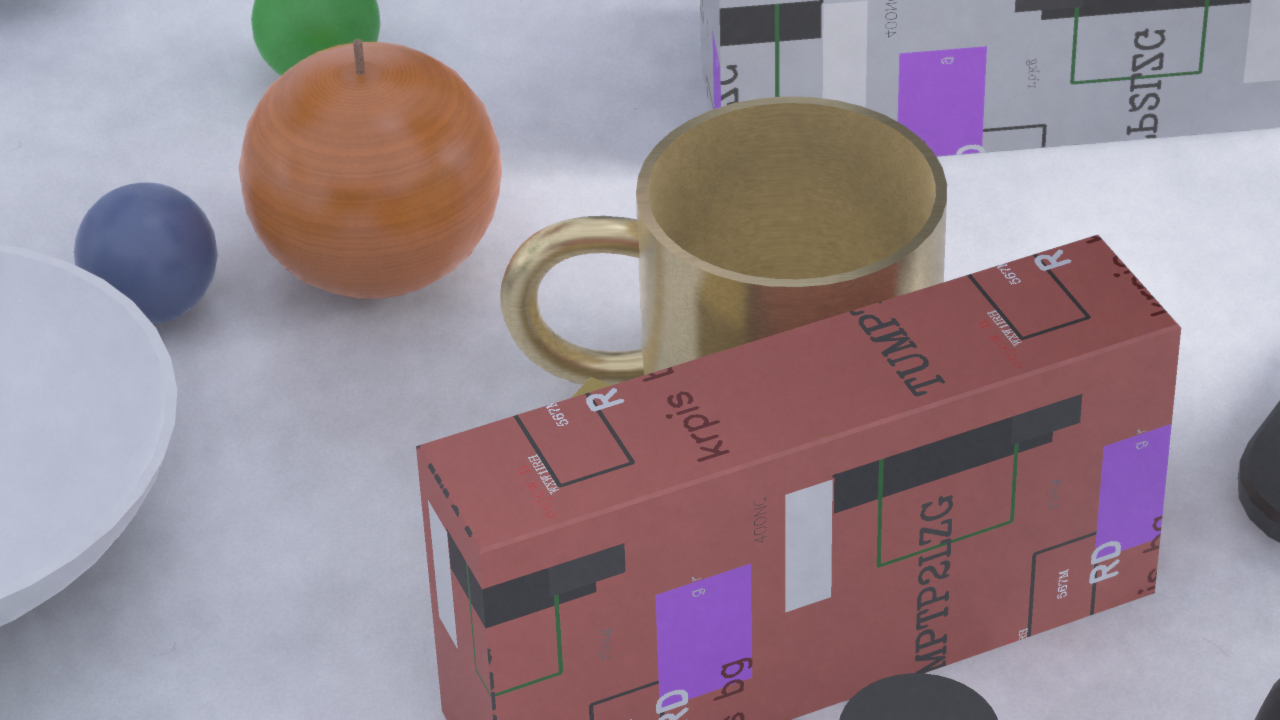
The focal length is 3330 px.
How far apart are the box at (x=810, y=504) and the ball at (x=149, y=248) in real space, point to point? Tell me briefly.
approx 9.2 in
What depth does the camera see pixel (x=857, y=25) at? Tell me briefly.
It's about 37.6 in away.
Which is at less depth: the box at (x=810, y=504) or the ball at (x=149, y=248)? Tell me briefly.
Should be the box.
